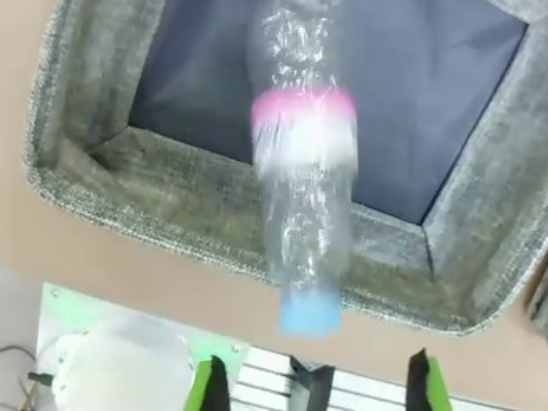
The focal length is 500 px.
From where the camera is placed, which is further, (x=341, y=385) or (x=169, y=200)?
(x=341, y=385)

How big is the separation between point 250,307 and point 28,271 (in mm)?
175

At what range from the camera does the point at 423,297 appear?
308 millimetres

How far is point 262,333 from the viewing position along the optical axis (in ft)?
1.235

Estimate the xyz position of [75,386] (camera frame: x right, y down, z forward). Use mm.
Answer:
(-198, 175, 449)

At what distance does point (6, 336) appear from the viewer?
1469mm

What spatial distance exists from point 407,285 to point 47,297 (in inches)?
15.76

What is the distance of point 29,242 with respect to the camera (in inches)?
13.64

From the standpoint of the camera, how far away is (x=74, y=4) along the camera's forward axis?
0.722 feet

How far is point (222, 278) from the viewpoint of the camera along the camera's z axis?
1.174 feet

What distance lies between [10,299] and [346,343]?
4.516ft

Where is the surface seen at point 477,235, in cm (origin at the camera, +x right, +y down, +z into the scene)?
(13.8, 1.8, 32.2)

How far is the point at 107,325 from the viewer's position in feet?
1.708

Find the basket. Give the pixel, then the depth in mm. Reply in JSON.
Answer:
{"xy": [104, 190], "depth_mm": 284}

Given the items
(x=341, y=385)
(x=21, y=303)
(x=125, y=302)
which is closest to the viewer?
(x=125, y=302)

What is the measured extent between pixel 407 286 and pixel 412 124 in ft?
0.343

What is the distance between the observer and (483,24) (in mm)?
283

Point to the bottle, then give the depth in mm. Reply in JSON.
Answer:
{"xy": [304, 190], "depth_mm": 250}

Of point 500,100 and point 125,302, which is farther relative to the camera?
point 125,302
